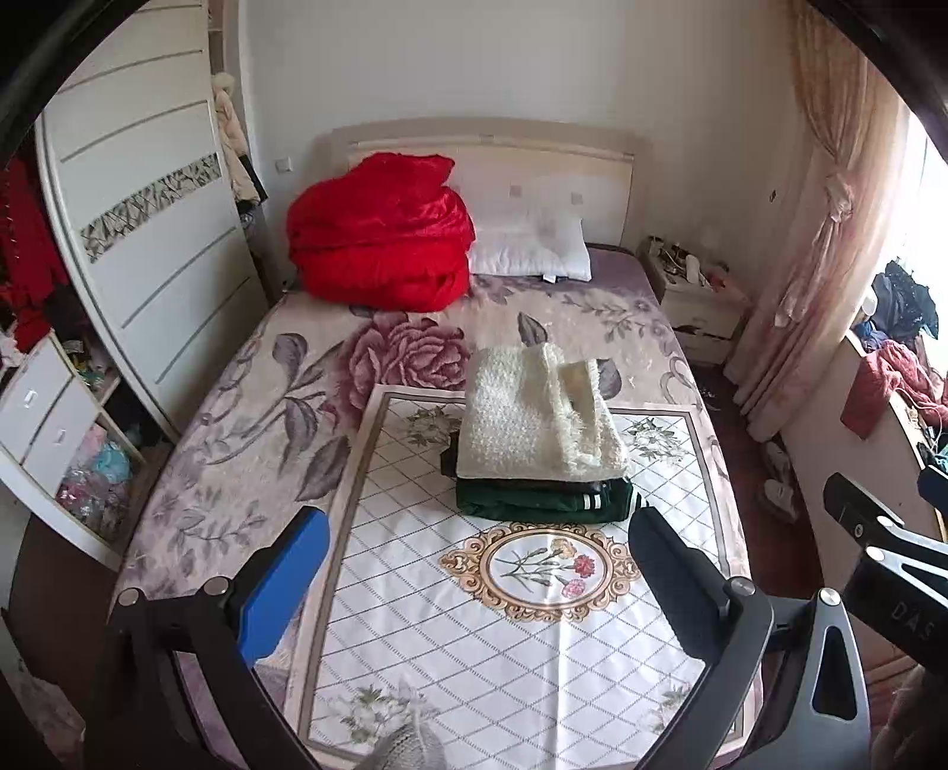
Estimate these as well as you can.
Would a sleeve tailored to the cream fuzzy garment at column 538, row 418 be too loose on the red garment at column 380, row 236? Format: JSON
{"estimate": "no"}

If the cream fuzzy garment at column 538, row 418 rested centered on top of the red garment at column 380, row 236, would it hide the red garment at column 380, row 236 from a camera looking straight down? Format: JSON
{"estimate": "no"}

